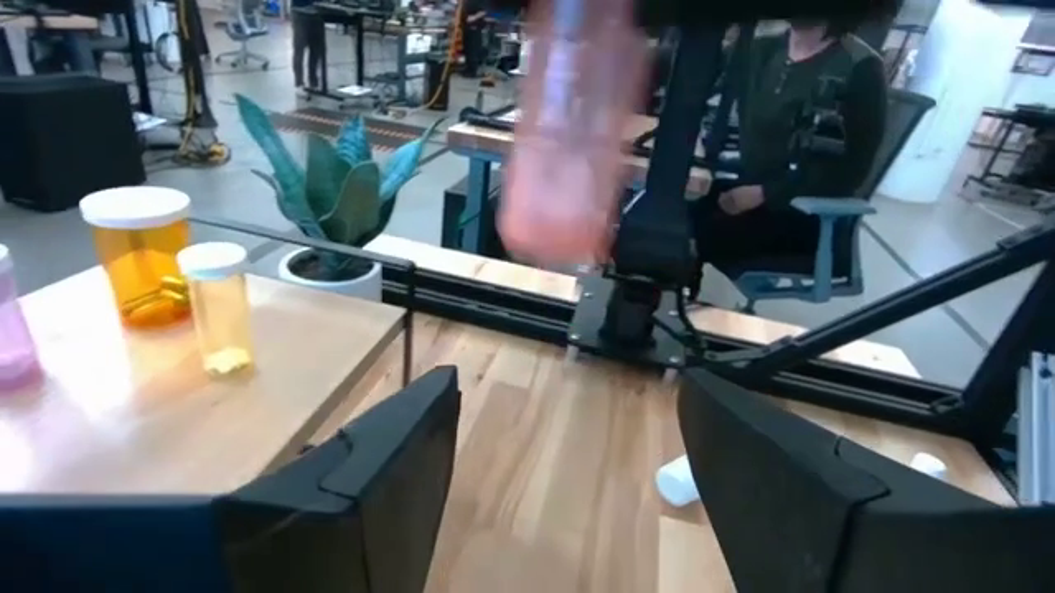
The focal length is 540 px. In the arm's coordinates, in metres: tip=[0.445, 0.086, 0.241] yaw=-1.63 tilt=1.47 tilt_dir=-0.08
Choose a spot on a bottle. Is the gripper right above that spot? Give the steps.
Bottle: pixel (134, 214)
Spot straight below the gripper: below the picture
Offset right in the picture ≈ -0.205 m
Offset up in the picture ≈ 0.166 m
Picture right, in the arm's axes = (cos(yaw), sin(yaw)) = (cos(-1.63), sin(-1.63)) = (-0.059, -0.998)
Picture up, in the arm's axes = (-sin(yaw), cos(yaw)) = (0.998, -0.059)
Move = offset right * picture right + offset up * picture up = -0.205 * (-0.059, -0.998) + 0.166 * (0.998, -0.059) = (0.178, 0.195) m
Goal = tip + move = (0.445, 0.086) + (0.178, 0.195) = (0.623, 0.281) m
Distance to move = sqrt(0.178^2 + 0.195^2) = 0.264 m
Lined up (within 0.02 m)? 0.264 >= 0.02, so no
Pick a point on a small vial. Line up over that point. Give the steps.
Small vial: pixel (210, 261)
Spot straight below the gripper: below the picture
Offset right in the picture ≈ -0.150 m
Offset up in the picture ≈ 0.132 m
Picture right, in the arm's axes = (cos(yaw), sin(yaw)) = (cos(-1.63), sin(-1.63)) = (-0.059, -0.998)
Picture up, in the arm's axes = (-sin(yaw), cos(yaw)) = (0.998, -0.059)
Move = offset right * picture right + offset up * picture up = -0.150 * (-0.059, -0.998) + 0.132 * (0.998, -0.059) = (0.141, 0.142) m
Goal = tip + move = (0.445, 0.086) + (0.141, 0.142) = (0.586, 0.228) m
Distance to move = sqrt(0.141^2 + 0.142^2) = 0.200 m
Lined up to begin with (within 0.02 m)? 0.200 >= 0.02, so no
